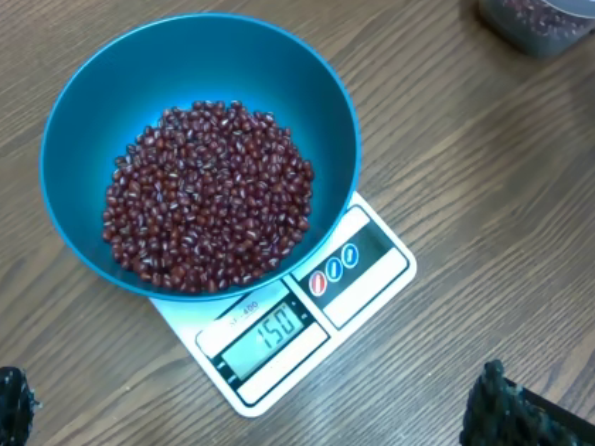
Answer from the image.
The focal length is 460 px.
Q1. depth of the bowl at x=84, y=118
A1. 0.257 m.

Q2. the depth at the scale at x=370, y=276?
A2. 0.307 m.

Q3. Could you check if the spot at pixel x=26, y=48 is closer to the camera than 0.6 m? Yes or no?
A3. Yes.

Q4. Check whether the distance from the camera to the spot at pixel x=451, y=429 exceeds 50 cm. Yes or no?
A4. No.

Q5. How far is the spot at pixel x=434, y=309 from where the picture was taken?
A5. 0.319 m.

